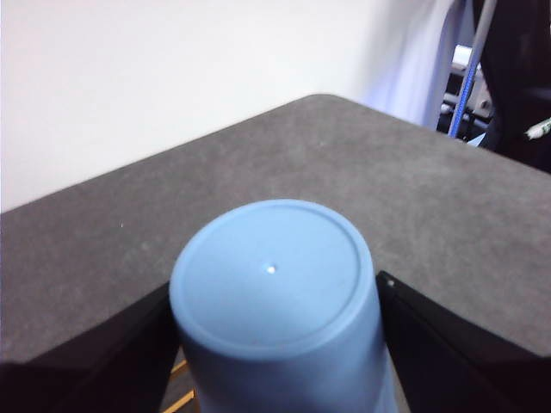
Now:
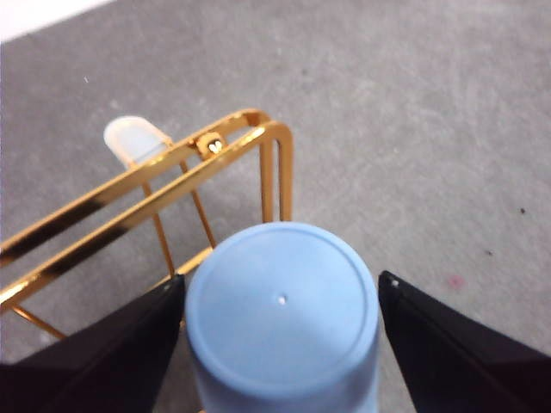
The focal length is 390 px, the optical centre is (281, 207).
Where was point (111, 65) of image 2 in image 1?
[142, 213]
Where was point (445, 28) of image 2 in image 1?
[403, 187]
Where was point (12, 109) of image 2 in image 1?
[60, 249]
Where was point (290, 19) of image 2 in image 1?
[284, 177]
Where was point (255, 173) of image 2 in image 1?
hidden
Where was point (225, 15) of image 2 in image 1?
[233, 173]
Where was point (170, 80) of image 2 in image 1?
[189, 226]
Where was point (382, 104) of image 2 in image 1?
hidden
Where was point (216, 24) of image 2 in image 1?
[226, 180]
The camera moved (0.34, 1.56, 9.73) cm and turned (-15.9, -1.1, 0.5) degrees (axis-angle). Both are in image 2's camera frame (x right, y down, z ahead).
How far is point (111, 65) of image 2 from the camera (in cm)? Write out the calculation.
In image 1: (142, 213)
Lens distortion: small
Without the rotation = (142, 213) rotated by (15.9, 1.1, -0.5) degrees = (145, 104)
Shift in y = 104 - 65 = 39 px
Pixels from centre = 104 - 207 = -103 px
Depth = (focal length * move down - pixels from centre * move ahead) / shift = (390 * 1.56 - (-103) * 9.73) / 39 = (608.4 - (-1002.19)) / 39 = 1610.59 / 39 = 41.3 cm
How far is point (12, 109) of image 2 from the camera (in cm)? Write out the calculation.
In image 1: (60, 249)
Lens distortion: small
Without the rotation = (60, 249) rotated by (15.9, 1.1, -0.5) degrees = (68, 142)
Shift in x = 68 - 12 = 56 px
Pixels from centre = 68 - 281 = -213 px
Depth = (focal length * move right - pixels from centre * move ahead) / shift = (390 * 0.34 - (-213) * 9.73) / 56 = (132.6 - (-2072.49)) / 56 = 2205.09 / 56 = 39.4 cm
